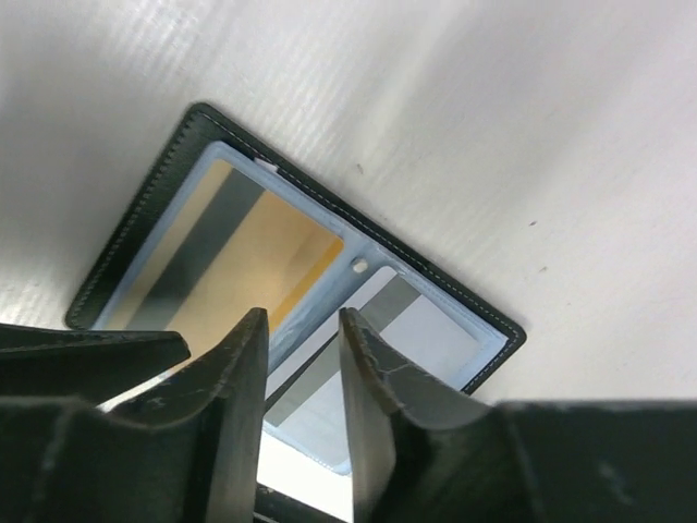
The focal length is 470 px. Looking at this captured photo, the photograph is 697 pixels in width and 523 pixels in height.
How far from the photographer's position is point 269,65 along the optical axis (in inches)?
5.80

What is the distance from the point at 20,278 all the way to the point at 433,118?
6.40 inches

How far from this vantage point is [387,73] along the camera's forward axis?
15.3 centimetres

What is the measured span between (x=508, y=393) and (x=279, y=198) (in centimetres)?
13.7

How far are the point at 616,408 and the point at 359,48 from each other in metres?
0.138

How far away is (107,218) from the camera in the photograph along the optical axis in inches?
6.36

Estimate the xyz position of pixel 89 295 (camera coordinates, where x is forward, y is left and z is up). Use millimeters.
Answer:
(170, 98, -13)

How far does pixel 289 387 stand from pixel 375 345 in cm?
9.6

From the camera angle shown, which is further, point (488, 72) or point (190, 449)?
point (488, 72)

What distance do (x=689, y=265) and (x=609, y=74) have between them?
8.7cm

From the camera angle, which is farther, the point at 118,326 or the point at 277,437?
the point at 277,437

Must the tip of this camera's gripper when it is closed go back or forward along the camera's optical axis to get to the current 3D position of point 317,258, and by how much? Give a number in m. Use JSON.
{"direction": "forward", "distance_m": 0.019}

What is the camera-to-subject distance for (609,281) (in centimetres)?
19.6

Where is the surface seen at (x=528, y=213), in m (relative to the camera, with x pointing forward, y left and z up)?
(0.179, -0.066, 0.018)

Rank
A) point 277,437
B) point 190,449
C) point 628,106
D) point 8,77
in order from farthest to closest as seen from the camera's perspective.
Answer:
point 277,437 → point 628,106 → point 8,77 → point 190,449

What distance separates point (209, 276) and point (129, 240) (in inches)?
1.23

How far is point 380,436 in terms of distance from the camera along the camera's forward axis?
0.064m

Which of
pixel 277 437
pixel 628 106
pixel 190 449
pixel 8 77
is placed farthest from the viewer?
pixel 277 437

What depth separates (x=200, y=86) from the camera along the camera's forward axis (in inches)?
5.80

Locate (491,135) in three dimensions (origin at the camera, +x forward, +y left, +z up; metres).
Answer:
(0.165, -0.048, 0.043)

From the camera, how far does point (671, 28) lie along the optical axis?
0.158 m

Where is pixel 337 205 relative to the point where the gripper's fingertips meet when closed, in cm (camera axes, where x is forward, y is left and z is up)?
(1.7, -1.1, 3.7)

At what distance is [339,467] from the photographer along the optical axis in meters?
0.214

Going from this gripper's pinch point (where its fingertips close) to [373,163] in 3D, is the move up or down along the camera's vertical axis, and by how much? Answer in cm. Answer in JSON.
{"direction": "up", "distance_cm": 5.1}

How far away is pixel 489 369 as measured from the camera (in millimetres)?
204

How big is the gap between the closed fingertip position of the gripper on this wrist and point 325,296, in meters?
0.029

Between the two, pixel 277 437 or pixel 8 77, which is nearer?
pixel 8 77
